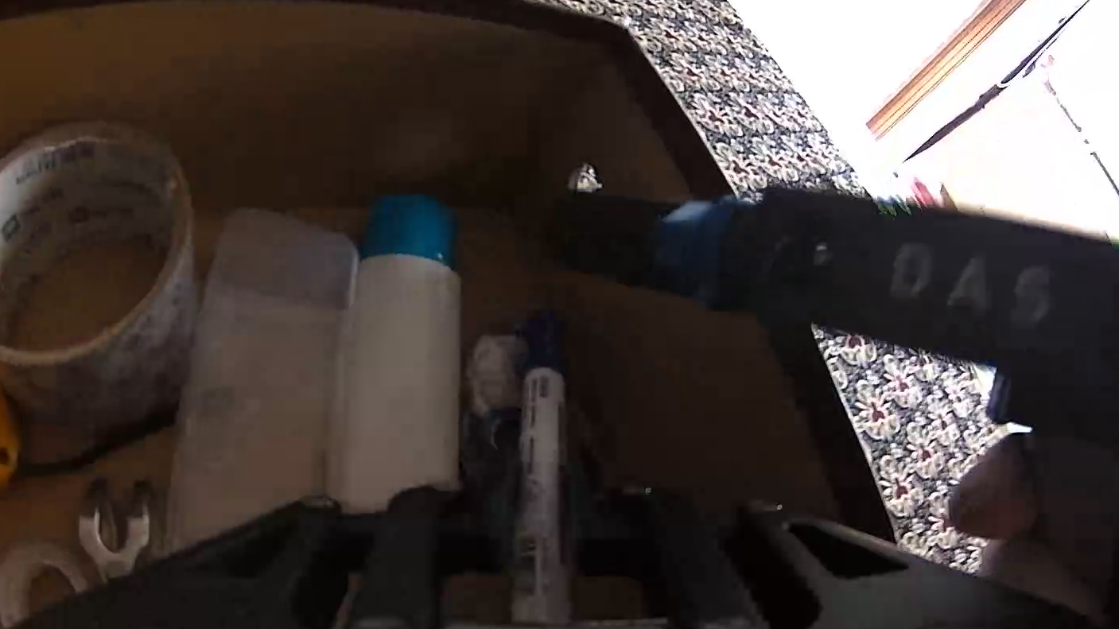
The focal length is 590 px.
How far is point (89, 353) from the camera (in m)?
0.113
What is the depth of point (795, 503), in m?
0.147
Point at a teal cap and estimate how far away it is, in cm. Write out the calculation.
Position in the image: (405, 223)
Endpoints: (367, 223), (455, 234)
Apparent span = √((455 - 367)² + (234 - 223)²) = 89 px
Physical span ≈ 3.4 cm
Distance = focal length × physical span / apparent span = 590 × 3.4 / 89 = 22.5 cm
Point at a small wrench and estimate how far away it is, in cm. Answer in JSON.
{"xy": [100, 518], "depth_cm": 12.2}
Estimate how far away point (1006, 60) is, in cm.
116.4
